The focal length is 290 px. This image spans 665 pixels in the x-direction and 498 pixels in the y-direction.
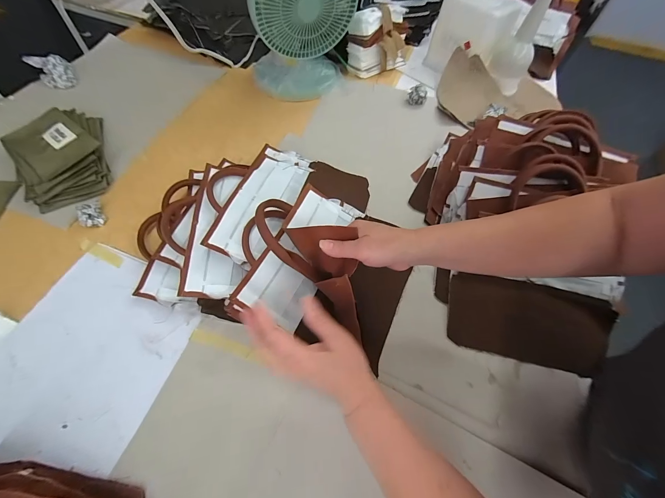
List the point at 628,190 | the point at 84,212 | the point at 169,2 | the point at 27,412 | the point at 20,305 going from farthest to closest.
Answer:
1. the point at 169,2
2. the point at 84,212
3. the point at 20,305
4. the point at 27,412
5. the point at 628,190

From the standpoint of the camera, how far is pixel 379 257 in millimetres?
336

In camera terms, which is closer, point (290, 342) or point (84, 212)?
point (290, 342)

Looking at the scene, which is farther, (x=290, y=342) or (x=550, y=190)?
(x=550, y=190)

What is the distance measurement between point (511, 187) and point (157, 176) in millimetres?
641

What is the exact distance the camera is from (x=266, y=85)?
686 mm

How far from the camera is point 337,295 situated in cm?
36.8

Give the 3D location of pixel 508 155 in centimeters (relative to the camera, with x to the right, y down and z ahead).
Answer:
(29.1, -15.6, 47.9)

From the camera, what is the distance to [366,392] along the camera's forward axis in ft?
0.970

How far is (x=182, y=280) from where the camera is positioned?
42.6 centimetres

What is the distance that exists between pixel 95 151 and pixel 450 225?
0.621 metres

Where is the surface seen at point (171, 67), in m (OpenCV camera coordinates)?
(-0.415, -0.471, 0.746)

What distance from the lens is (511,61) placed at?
703 mm

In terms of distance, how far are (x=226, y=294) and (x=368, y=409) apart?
0.251 meters

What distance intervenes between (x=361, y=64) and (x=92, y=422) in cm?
87.8

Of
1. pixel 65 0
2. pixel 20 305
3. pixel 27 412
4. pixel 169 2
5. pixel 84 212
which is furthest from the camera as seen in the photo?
pixel 65 0

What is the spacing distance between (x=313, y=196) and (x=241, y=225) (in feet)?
0.406

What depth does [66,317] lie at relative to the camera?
42.7 centimetres

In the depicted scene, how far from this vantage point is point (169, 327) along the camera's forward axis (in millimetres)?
430

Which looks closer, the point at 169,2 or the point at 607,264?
the point at 607,264

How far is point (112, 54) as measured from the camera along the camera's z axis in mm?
735

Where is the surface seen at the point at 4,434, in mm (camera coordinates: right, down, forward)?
(-411, 232, 362)

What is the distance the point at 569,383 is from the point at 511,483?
0.165 meters
